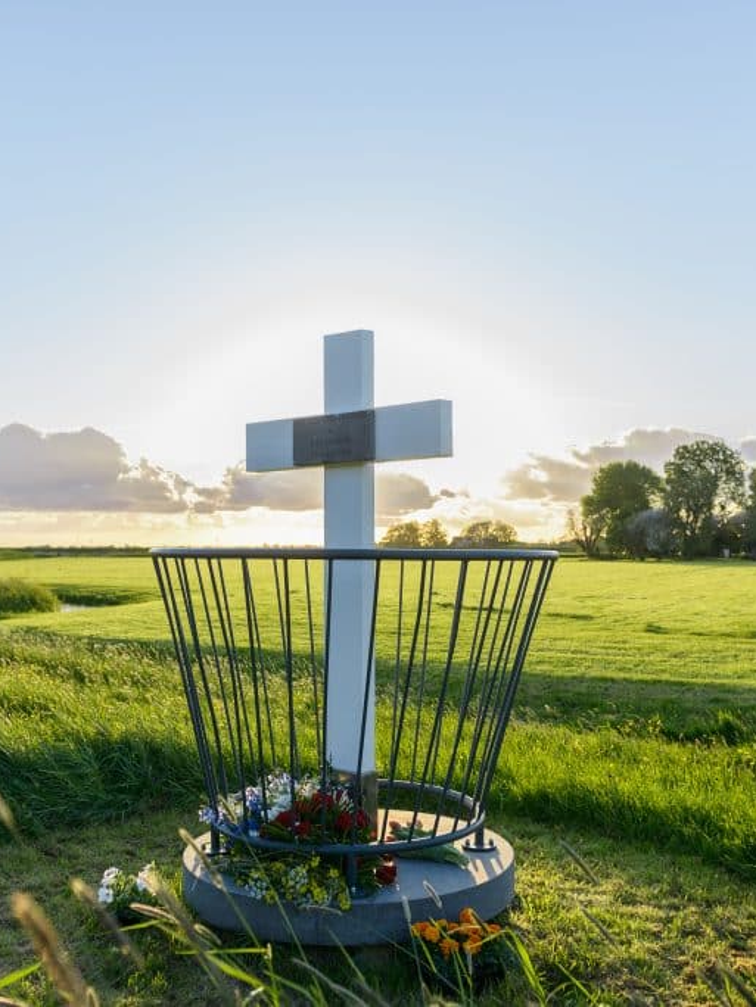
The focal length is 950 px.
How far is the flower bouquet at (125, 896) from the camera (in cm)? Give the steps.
Edges: (96, 894), (156, 894)
Real span ≈ 23.7 cm
Apparent span = 156 − 96 = 60 px
Depth = focal length × real span / apparent span = 950 × 23.7 / 60 = 375.2 cm
